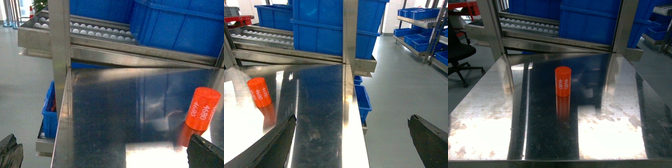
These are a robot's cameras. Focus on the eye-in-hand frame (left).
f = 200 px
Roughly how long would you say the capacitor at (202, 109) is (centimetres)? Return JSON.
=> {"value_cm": 9.4}
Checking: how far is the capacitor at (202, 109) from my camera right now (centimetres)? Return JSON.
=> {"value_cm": 40.2}
